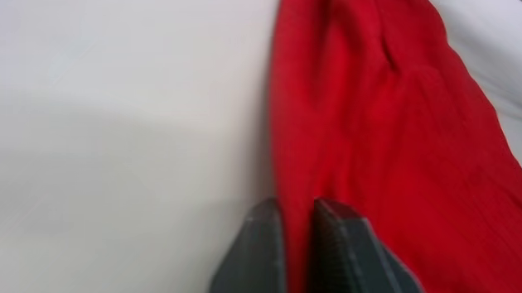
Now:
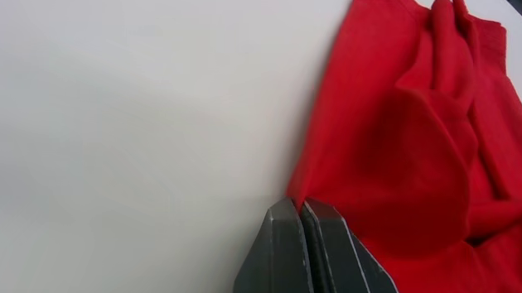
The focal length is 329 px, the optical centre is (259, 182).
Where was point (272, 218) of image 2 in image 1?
on the gripper
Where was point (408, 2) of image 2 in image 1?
out of view
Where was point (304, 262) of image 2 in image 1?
on the gripper
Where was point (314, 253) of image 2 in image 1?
on the gripper
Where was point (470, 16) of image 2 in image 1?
out of view
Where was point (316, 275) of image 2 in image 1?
on the gripper
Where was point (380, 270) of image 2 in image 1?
on the gripper
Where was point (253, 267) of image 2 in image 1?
on the gripper
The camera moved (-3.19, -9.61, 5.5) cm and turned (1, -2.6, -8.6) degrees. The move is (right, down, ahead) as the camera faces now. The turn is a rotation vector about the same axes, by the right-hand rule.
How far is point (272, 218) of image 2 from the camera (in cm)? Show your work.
Match in image 1: it moves with the camera, so can't triangulate
Depth ~ 7.8 cm
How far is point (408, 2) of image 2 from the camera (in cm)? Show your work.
Match in image 1: out of view, so can't triangulate
Depth ~ 21.1 cm
